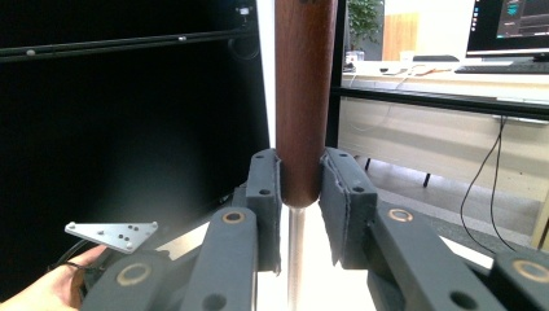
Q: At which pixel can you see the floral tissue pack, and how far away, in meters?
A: I can't see the floral tissue pack here.
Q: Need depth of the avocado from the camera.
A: I don't see an avocado.
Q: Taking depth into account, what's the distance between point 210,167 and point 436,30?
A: 3.17 m
